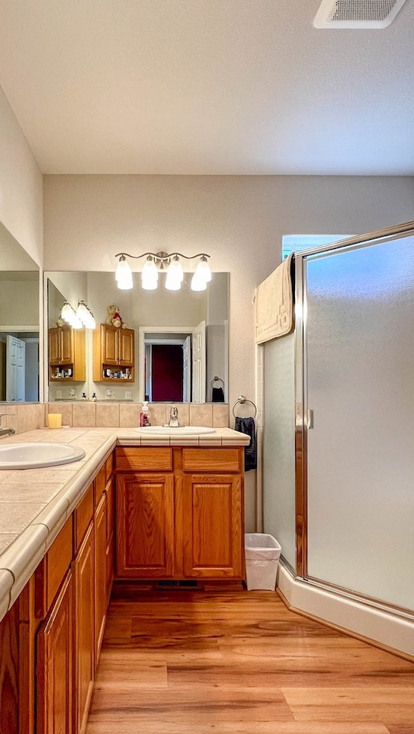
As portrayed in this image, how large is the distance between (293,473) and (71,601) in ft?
4.90

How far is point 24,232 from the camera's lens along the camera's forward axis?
2.72 meters

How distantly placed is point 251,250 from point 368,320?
1.26 metres

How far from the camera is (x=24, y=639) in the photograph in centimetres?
91

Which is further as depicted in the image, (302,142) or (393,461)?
(302,142)

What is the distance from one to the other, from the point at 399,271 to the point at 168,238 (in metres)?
1.62

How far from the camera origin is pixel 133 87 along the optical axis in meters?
2.26

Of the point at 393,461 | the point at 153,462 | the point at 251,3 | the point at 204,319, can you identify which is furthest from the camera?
the point at 204,319

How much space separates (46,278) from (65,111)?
1061 mm

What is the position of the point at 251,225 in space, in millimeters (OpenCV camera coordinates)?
(293, -935, 3236)

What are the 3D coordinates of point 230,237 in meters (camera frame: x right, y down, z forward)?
(0.16, -0.85, 3.23)

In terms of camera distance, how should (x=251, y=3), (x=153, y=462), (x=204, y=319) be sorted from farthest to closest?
(x=204, y=319), (x=153, y=462), (x=251, y=3)

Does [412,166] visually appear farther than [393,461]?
Yes

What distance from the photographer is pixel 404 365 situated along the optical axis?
2.08m

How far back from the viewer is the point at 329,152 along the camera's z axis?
2.92 meters

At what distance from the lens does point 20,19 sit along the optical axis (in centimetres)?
186

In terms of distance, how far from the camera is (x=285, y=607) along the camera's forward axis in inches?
98.1

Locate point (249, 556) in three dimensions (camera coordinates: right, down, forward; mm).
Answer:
(237, 1052, 2722)

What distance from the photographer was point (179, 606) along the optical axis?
2.52 meters

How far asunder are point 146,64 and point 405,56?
43.8 inches

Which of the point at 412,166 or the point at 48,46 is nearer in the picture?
the point at 48,46

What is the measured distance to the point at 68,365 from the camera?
319 cm

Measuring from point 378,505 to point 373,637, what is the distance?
57 cm
